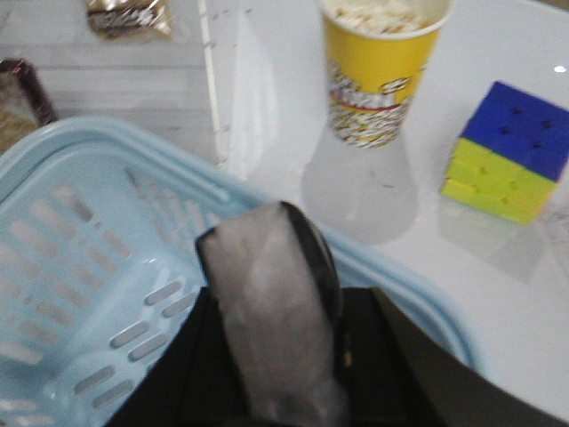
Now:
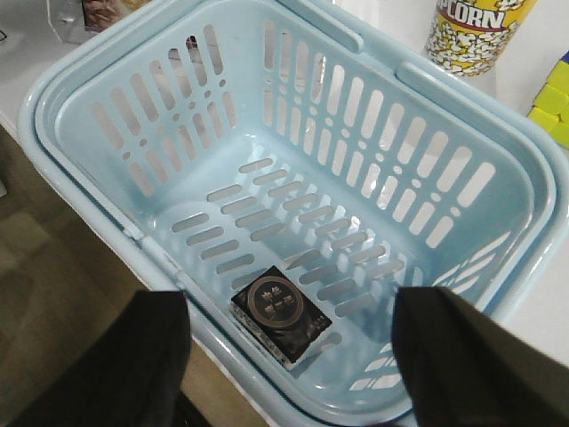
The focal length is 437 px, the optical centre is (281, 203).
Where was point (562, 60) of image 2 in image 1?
[463, 136]
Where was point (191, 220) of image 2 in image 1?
[95, 376]
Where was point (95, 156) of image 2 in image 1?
out of view
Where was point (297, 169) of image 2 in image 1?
hidden
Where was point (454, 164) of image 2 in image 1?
hidden
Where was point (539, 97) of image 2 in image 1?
[450, 170]
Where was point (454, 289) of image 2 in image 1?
out of view
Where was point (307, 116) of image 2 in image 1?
hidden
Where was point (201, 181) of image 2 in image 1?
[100, 325]
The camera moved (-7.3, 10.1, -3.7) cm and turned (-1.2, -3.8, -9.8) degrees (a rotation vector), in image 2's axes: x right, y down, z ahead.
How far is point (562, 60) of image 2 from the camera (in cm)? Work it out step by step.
In image 1: (463, 136)
Lens distortion: small
Corrected for the turn = (463, 136) rotated by (1.2, 3.8, 9.8) degrees = (508, 160)
Disparity in y = 160 - 60 = 100 px
Pixels from centre = 160 - 203 = -43 px
Depth = (focal length * move down - pixels from centre * move ahead) / disparity = (437 * 10.1 - (-43) * (-3.7)) / 100 = (4413.7 - 159.1) / 100 = 4254.6 / 100 = 42.5 cm
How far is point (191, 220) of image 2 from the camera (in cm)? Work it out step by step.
In image 1: (95, 376)
Lens distortion: small
Corrected for the turn = (95, 376) rotated by (1.2, 3.8, 9.8) degrees = (105, 331)
Disparity in y = 331 - 220 = 111 px
Pixels from centre = 331 - 203 = 128 px
Depth = (focal length * move down - pixels from centre * move ahead) / disparity = (437 * 10.1 - 128 * (-3.7)) / 111 = (4413.7 - (-473.6)) / 111 = 4887.3 / 111 = 44.0 cm
